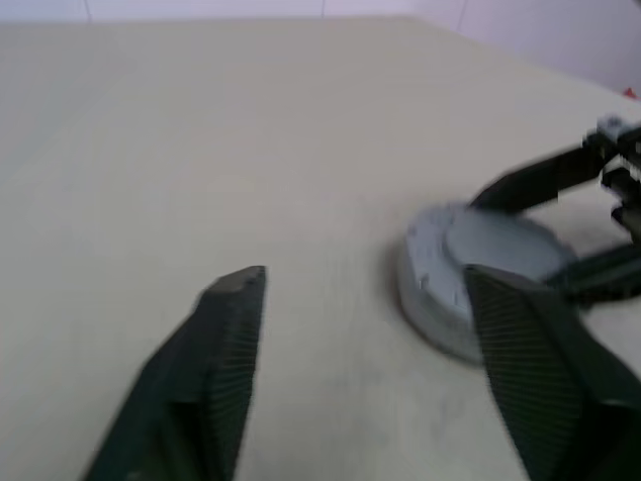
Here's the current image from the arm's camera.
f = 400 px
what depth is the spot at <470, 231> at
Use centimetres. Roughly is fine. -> 20 cm
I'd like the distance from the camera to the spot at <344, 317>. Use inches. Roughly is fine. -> 8 in
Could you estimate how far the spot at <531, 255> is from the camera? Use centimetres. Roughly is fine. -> 19 cm
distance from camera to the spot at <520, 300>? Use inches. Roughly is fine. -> 3 in
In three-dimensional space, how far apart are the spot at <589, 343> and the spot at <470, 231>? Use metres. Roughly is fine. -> 0.14 m
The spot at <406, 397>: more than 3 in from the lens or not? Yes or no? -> yes
